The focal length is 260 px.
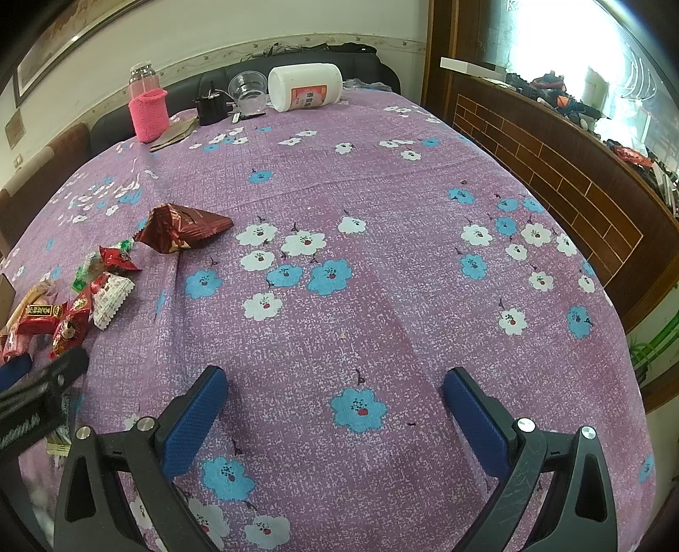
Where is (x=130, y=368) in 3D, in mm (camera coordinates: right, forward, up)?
(-118, 111, -43)

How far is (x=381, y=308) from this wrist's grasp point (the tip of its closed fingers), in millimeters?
37

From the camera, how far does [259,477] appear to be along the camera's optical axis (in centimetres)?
8.6

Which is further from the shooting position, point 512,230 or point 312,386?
point 512,230

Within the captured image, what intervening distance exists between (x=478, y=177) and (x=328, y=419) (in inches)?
9.80

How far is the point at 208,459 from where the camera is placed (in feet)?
0.289

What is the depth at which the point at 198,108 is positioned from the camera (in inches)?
13.64

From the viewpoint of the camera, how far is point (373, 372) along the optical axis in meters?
0.115

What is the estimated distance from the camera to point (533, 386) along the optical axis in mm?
103

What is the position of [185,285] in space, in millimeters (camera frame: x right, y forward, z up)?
(-95, 146, 5)

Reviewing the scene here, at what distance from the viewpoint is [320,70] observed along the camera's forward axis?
0.308m

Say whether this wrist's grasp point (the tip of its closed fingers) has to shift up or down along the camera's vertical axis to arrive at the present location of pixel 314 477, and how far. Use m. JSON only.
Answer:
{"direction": "down", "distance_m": 0.038}

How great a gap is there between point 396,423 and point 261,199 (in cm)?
18.5

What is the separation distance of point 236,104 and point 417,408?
565 mm

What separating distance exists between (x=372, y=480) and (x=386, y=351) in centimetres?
6.0

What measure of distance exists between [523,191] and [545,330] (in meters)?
0.148

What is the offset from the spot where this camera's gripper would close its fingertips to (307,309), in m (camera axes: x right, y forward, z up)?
(-0.016, 0.006, 0.028)

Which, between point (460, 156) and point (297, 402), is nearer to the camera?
point (297, 402)

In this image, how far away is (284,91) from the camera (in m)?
0.308

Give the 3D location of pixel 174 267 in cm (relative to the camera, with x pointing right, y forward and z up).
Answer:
(-10.9, 15.1, 1.7)

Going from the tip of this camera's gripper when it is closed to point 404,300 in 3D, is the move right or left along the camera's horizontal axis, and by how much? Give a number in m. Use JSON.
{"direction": "right", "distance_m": 0.036}

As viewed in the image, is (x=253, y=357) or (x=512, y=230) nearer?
(x=253, y=357)

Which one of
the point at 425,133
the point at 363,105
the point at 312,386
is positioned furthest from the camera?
the point at 363,105

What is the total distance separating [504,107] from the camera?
1.918 feet

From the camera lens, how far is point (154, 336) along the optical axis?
0.368ft

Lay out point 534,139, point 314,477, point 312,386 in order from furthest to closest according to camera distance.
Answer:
point 534,139 → point 312,386 → point 314,477

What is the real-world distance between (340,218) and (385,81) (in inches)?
55.12
